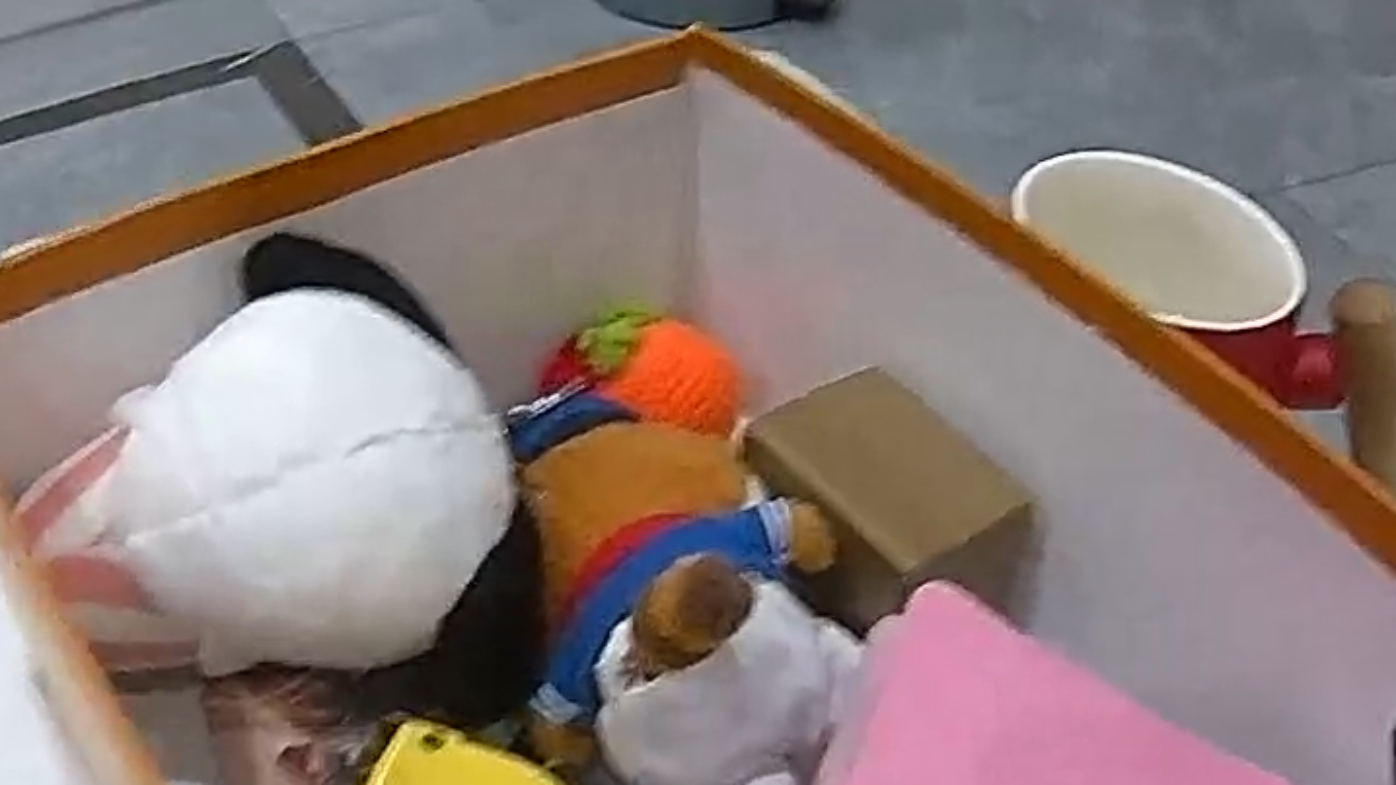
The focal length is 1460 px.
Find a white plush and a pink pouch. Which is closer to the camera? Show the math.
White plush: at (308, 491), depth ~ 24.6 cm
Pink pouch: at (990, 782), depth ~ 22.2 cm
Depths: 22.2 < 24.6
Answer: pink pouch
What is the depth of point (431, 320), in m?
0.284
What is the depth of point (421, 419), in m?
0.253
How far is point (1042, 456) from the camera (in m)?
0.265
